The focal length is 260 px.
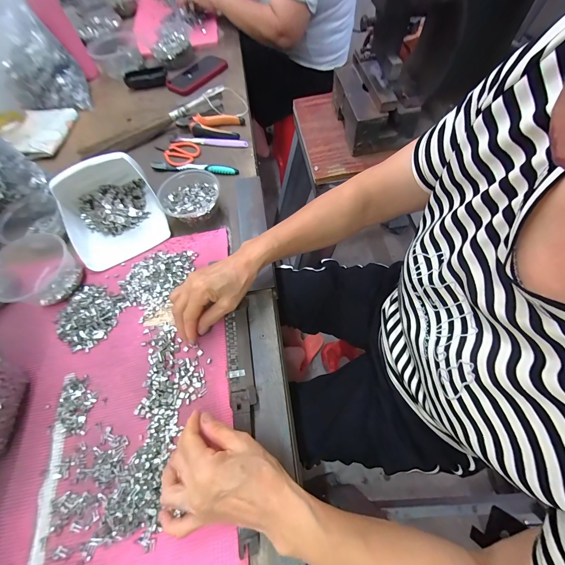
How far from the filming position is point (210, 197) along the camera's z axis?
0.47 metres

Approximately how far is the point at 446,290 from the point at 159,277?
15.61 inches

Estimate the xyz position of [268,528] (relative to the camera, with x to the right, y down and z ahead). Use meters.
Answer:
(-0.012, 0.217, 0.224)

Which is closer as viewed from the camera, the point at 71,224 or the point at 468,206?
the point at 468,206

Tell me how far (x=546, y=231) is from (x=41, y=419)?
1.856ft

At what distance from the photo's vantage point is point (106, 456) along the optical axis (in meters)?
0.32

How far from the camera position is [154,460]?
307 millimetres

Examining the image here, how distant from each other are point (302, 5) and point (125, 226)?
824 mm

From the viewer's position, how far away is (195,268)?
431mm

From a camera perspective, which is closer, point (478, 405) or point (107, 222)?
point (478, 405)

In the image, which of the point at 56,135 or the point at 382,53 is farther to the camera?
the point at 56,135

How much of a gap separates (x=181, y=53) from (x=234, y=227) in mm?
629

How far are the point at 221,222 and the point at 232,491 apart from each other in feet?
1.31

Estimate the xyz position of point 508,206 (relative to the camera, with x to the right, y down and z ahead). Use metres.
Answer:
(0.179, -0.060, 0.202)

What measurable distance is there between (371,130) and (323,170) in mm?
119

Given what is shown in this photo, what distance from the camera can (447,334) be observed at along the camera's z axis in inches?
10.23

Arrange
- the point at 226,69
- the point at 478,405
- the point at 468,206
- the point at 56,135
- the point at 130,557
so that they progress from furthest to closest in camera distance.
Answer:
the point at 226,69, the point at 56,135, the point at 130,557, the point at 468,206, the point at 478,405

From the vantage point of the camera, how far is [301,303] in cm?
57.3

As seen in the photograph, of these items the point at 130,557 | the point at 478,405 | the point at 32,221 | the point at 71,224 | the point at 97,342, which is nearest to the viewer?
the point at 478,405

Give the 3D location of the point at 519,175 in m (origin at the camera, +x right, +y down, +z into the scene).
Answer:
(0.179, -0.080, 0.194)

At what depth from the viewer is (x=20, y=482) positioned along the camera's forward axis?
318 mm

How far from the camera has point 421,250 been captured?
291 millimetres

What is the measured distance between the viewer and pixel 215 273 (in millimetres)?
331
